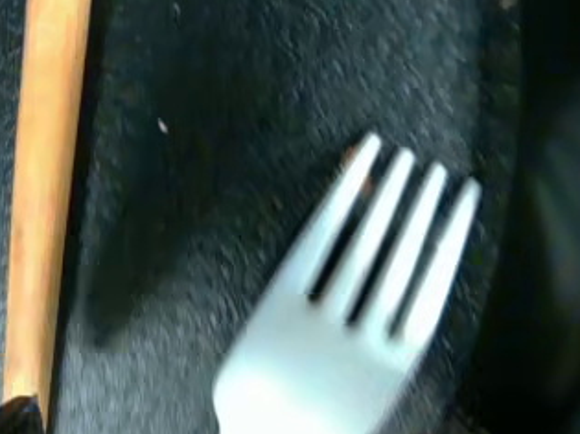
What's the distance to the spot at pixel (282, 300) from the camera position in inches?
3.6
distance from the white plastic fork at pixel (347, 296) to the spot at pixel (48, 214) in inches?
1.8
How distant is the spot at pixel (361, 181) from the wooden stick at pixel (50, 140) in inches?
1.8
